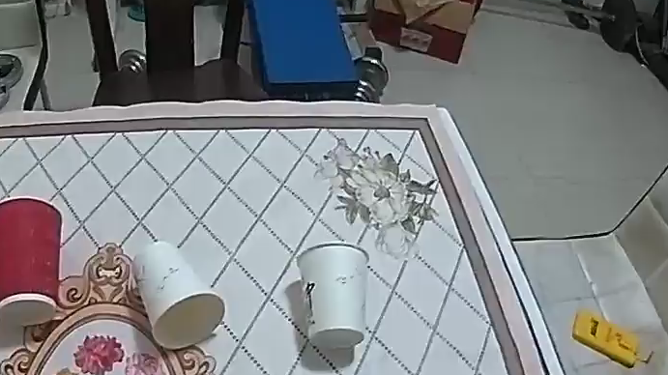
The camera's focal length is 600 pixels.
The gripper's maximum opening is 36 millimeters. Is the plain white cup at (x=185, y=308) too wide to go between the fingers? Yes or no? yes
If the robot picked up the plain white cup at (x=185, y=308), would it need to carry it left or right to reach the red paper cup at (x=18, y=225)? left
The plain white cup at (x=185, y=308) is the goal: which vertical direction on screen gets the red paper cup at (x=18, y=225) there? down
